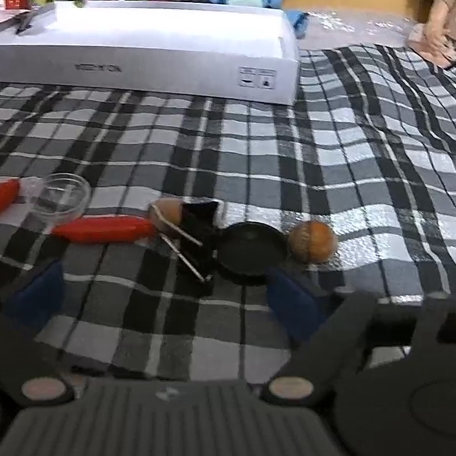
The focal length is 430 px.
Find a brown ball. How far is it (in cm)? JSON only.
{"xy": [312, 242], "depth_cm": 17.2}
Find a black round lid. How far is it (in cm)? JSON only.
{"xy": [252, 249], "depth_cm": 17.9}
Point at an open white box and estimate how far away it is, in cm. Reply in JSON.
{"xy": [129, 75], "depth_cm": 31.8}
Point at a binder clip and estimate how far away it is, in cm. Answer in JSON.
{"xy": [194, 227], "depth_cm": 16.8}
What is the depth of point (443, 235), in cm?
18.1
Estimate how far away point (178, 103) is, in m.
0.31
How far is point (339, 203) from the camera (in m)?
0.21
